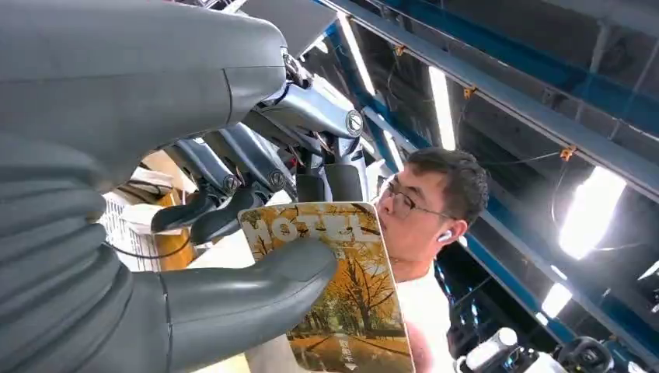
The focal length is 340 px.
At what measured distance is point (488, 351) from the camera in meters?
1.758

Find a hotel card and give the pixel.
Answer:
(343,288)

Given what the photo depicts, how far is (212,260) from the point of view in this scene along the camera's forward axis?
0.515 metres
